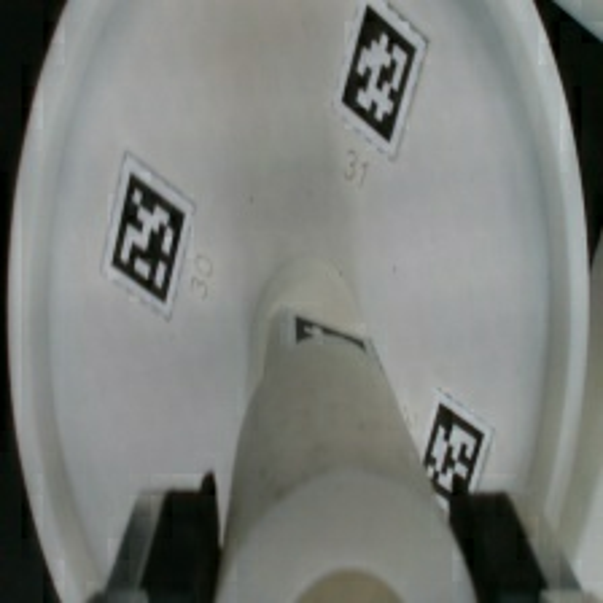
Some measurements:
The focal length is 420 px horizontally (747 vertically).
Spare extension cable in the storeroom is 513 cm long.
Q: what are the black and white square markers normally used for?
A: They're fiducial tags that let a camera work out an object's identity and pose.
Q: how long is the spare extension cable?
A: 513 cm
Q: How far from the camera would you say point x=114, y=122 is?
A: 14.5 cm
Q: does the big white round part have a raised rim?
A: Yes, a raised rim runs around its edge.
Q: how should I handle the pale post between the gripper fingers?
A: Grip it firmly by its sides and keep it upright so it doesn't tilt or slip.
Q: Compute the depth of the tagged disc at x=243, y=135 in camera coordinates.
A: 14.9 cm
